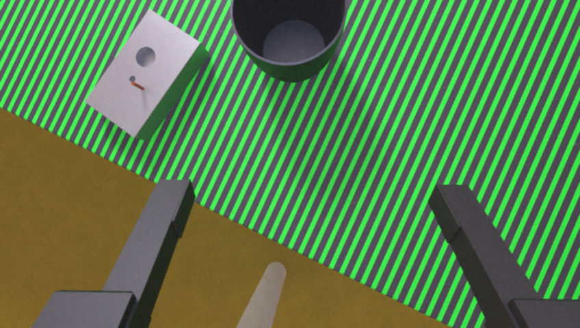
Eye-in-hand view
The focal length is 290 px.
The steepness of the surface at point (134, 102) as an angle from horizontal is 0°.
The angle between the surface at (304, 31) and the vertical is 90°.
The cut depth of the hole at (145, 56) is 1.1 cm.
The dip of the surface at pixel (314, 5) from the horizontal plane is 77°.
